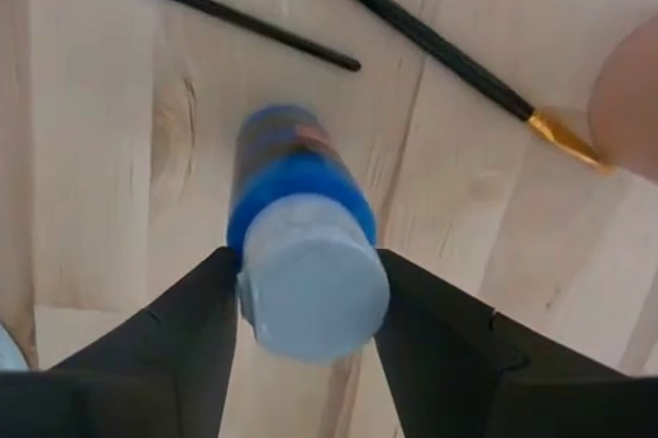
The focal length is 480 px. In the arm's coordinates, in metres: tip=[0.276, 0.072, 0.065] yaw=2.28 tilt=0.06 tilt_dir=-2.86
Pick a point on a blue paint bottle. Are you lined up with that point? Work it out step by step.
Blue paint bottle: pixel (299, 237)
Spot straight below the gripper: (311, 291)
Offset right in the image ~ -0.005 m
Offset up in the image ~ 0.022 m
Image right, in the arm's axes = (cos(yaw), sin(yaw)) = (cos(2.28), sin(2.28)) = (-0.651, 0.759)
Image up, in the arm's axes = (-sin(yaw), cos(yaw)) = (-0.759, -0.651)
Move = offset right * image right + offset up * image up = -0.005 * (-0.651, 0.759) + 0.022 * (-0.759, -0.651) = (-0.013, -0.018) m
Goal = tip + move = (0.276, 0.072) + (-0.013, -0.018) = (0.263, 0.054) m
Distance to move = sqrt((-0.013)**2 + (-0.018)**2) = 0.022 m
Lined up (within 0.02 m)? 0.022 >= 0.02, so no
